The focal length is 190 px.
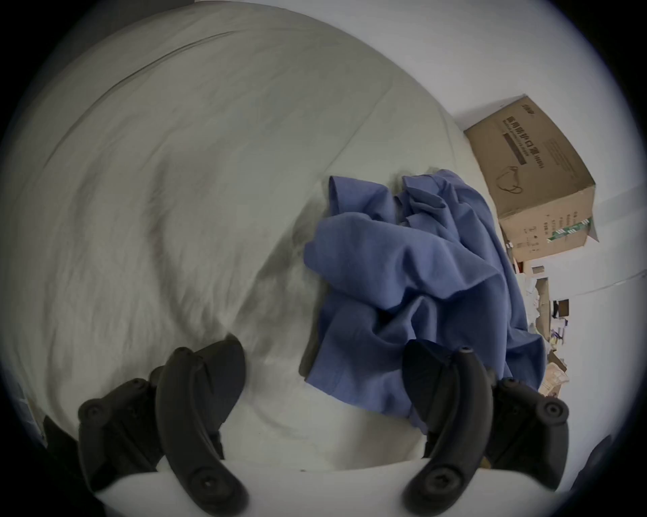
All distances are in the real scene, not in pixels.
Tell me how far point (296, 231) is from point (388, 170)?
0.13m

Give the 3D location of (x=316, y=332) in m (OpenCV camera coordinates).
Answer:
(-0.004, 0.041, 0.103)

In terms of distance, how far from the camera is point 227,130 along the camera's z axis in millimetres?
102

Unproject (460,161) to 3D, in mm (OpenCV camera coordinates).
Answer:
(348, -251, 366)

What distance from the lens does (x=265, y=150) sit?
11.3 centimetres

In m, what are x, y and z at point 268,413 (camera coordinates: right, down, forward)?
(-0.032, 0.088, 0.083)

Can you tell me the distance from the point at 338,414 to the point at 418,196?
0.18m

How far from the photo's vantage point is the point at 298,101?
0.14m

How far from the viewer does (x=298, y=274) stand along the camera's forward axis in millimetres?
104

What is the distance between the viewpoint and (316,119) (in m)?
0.14

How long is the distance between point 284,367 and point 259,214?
0.282 feet

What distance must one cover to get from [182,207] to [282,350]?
0.309ft

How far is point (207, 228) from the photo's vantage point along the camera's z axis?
8.8 centimetres

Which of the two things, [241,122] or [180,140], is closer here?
[180,140]

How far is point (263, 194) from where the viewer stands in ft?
0.35

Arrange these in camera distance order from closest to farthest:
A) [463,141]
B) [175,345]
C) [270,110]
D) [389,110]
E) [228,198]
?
[175,345]
[228,198]
[270,110]
[389,110]
[463,141]

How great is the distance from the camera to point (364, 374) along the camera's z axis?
0.09m

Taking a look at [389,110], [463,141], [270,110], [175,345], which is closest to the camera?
[175,345]

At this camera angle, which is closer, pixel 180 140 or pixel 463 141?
pixel 180 140

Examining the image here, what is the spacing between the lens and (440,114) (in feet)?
1.49

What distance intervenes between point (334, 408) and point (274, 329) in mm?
70

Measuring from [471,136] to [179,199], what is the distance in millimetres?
1184

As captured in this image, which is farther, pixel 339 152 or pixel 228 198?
pixel 339 152
